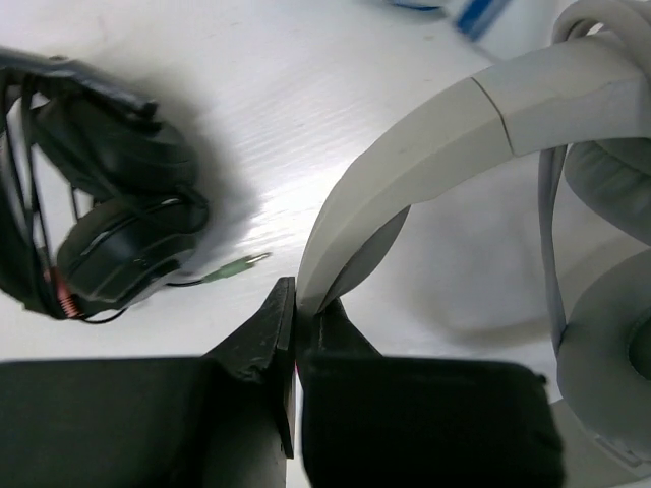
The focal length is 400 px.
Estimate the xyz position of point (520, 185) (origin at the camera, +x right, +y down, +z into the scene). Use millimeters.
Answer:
(109, -35, 223)

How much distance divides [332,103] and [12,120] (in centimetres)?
22.5

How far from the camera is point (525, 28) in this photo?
18.4 cm

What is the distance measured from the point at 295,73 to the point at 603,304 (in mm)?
203

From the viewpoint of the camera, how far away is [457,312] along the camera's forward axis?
9.54 inches

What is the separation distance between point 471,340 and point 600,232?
0.09 meters

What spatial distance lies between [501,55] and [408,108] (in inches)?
2.14

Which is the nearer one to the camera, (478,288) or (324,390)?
(324,390)

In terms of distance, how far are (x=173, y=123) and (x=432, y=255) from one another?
18.8 cm

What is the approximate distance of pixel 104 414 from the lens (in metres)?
0.03

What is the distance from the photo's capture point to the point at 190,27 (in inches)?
9.86

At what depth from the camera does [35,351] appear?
12.61 inches

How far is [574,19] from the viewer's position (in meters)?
0.09

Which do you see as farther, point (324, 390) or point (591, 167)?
point (591, 167)

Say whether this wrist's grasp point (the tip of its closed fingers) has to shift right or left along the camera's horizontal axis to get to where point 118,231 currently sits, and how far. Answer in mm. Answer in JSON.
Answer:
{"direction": "left", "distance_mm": 99}

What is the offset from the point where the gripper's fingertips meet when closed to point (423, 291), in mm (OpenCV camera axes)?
(66, 10, 95)

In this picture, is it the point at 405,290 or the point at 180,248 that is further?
the point at 405,290

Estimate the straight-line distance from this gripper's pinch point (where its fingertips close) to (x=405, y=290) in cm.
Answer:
11.3

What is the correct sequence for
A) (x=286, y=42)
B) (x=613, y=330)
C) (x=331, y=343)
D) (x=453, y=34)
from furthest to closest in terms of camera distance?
(x=286, y=42)
(x=453, y=34)
(x=613, y=330)
(x=331, y=343)

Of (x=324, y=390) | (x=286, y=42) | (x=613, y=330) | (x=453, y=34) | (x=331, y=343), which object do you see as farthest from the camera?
(x=286, y=42)

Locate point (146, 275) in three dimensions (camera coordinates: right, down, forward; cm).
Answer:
(-10.0, 1.5, 22.3)

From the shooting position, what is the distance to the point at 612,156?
0.10m

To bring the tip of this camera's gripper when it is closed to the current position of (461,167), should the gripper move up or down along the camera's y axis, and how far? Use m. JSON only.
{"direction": "up", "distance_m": 0.034}

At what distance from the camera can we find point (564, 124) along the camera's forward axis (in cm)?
7.7

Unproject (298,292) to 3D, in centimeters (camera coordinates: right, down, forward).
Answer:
(-0.7, 1.2, 11.0)

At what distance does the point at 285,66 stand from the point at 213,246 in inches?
4.90

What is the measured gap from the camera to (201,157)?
263mm
